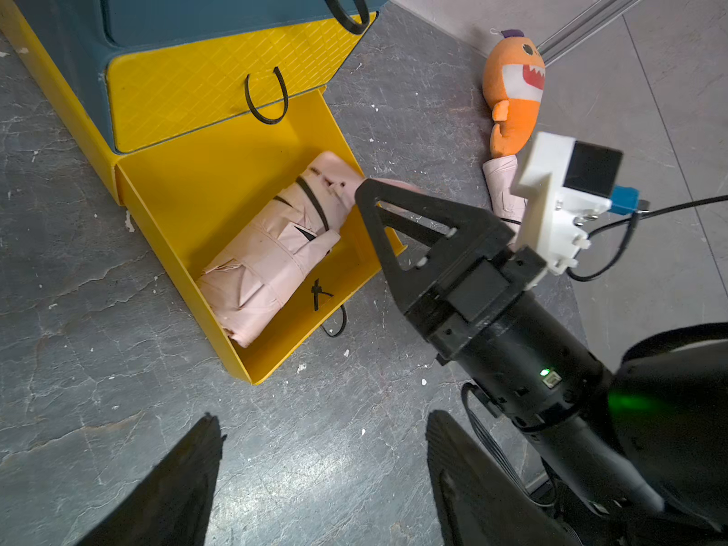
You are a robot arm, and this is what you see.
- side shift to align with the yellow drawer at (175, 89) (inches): left: 3.0
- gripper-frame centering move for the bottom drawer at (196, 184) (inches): left: 4.4, up: 0.9
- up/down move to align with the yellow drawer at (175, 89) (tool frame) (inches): up: 3.6
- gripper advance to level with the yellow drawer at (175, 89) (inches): 4.4
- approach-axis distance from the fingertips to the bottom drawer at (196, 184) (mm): 204
